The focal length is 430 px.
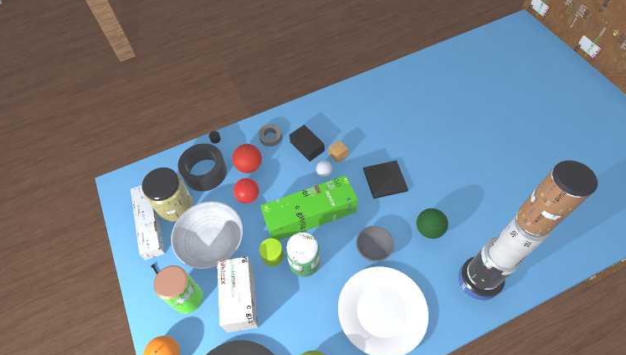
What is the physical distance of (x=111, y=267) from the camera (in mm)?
1679

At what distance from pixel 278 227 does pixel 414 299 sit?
0.319 m

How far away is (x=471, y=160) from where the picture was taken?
3.504 feet

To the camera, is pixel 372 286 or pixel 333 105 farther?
pixel 333 105

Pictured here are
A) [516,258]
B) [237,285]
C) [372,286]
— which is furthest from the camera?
[372,286]

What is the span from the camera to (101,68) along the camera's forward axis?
2250mm

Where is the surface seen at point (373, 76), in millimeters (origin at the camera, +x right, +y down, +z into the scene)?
(173, -288, 1221)

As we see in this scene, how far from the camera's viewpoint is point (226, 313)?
2.703 feet

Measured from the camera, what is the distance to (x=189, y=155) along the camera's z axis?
1047mm

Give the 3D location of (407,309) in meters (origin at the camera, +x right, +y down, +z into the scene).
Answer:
(0.194, 0.269, 0.886)

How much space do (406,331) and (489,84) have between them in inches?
28.22

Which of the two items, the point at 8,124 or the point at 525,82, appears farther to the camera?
the point at 8,124

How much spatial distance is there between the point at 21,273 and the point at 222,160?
4.009 ft

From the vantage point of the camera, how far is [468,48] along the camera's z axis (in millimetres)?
1265

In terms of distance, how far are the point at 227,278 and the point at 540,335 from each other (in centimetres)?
120.8

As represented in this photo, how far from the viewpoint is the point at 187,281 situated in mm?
810

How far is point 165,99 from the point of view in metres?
2.122
